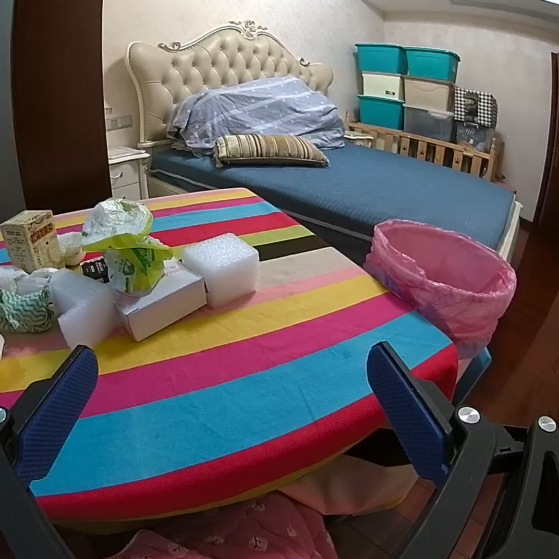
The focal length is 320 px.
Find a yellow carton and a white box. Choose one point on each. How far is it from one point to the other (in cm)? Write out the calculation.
Yellow carton: pixel (31, 240), depth ~ 32.3 cm
White box: pixel (164, 300), depth ~ 30.2 cm
Offset in the image plane ~ 18.1 cm
Depth offset = 32.3 - 30.2 = 2.1 cm
Straight-line distance = sqrt(offset in the image plane**2 + depth offset**2) = sqrt(18.1**2 + 2.1**2) = 18.2 cm
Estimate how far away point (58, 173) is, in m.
0.804
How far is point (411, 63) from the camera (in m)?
2.537
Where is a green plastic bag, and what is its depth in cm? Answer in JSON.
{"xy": [133, 258], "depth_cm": 29.9}
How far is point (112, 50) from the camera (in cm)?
170.2
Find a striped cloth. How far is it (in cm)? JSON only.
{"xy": [232, 383], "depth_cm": 25.5}
